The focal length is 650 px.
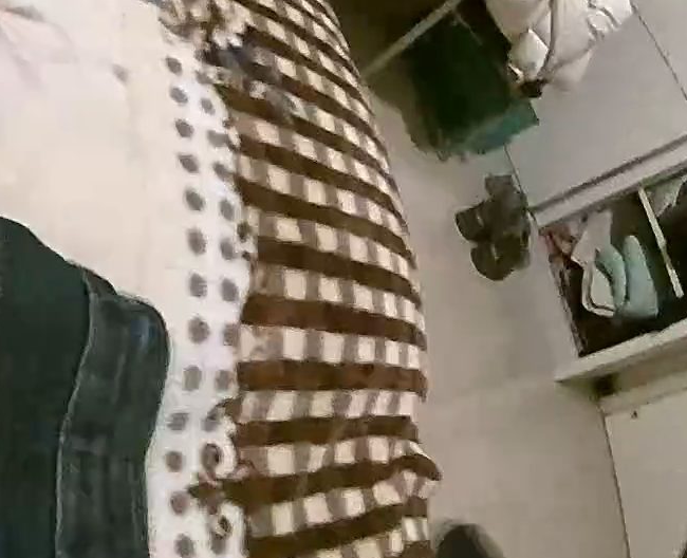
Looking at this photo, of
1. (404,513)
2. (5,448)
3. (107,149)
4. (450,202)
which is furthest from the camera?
(450,202)

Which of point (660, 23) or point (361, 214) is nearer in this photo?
point (361, 214)

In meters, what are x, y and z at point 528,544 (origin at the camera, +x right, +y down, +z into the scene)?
(0.557, 0.720, 1.668)

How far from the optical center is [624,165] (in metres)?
2.214

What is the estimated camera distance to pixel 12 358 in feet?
0.590

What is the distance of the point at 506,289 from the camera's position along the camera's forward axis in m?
2.132

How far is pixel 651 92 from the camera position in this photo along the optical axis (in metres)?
2.157

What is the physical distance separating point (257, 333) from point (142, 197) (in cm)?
7.8

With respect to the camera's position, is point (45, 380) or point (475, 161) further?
point (475, 161)

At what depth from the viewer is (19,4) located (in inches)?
8.83

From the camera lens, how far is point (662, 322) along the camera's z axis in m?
2.119

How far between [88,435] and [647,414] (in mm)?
2608

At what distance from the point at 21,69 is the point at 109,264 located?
0.085 meters

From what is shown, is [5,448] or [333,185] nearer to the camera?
[5,448]

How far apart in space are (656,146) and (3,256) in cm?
238.4

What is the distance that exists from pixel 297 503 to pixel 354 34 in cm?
180.6

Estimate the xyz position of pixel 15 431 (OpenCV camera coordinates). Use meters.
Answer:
(-0.101, 0.047, 0.177)

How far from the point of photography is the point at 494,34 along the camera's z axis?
64.12 inches

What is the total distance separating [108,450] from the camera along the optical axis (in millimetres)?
209

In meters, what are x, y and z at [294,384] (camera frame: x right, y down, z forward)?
(-0.023, 0.049, 0.300)

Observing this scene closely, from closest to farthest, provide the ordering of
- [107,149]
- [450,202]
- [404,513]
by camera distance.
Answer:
1. [107,149]
2. [404,513]
3. [450,202]

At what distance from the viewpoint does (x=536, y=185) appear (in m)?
2.428

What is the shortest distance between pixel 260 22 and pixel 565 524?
196.7 cm
